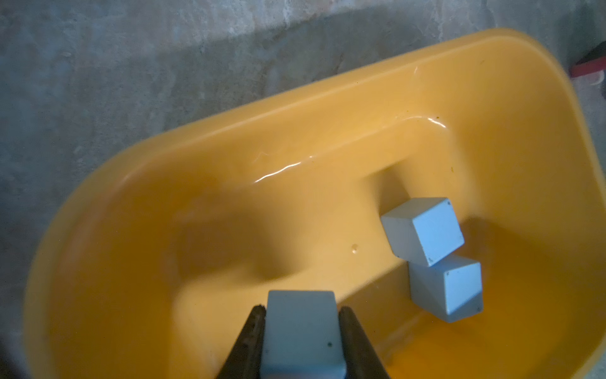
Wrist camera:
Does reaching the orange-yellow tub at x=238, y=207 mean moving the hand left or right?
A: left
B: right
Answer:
A
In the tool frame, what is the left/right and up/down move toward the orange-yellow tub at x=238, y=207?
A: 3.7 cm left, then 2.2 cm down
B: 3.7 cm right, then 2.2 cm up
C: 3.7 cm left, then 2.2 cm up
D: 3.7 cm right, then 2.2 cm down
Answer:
C
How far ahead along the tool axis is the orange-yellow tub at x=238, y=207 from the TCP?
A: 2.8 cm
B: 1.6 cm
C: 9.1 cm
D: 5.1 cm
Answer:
D
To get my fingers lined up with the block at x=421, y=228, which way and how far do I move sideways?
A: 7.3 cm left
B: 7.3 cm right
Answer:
B
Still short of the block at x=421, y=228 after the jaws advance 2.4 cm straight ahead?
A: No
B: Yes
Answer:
B
